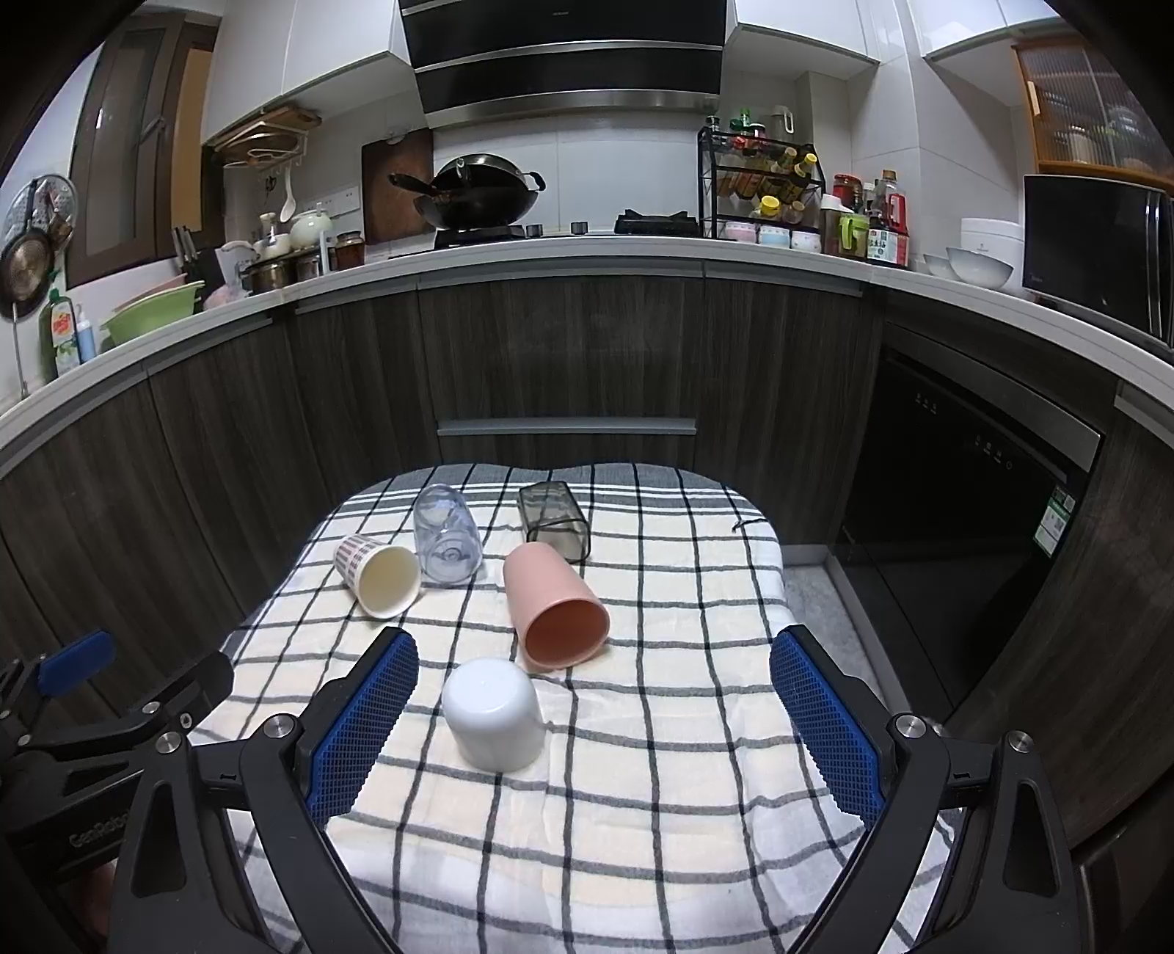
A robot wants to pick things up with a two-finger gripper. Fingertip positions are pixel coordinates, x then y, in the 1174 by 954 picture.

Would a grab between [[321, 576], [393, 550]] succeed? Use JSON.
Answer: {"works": true}

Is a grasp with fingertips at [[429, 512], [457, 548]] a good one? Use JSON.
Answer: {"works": false, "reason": "too_narrow"}

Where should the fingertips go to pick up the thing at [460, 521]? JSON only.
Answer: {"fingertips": [[405, 542], [478, 516]]}

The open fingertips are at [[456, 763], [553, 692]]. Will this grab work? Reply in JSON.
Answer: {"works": true}

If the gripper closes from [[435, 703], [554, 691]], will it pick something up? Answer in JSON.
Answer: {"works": true}

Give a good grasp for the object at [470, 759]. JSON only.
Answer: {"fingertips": [[435, 732], [552, 699]]}

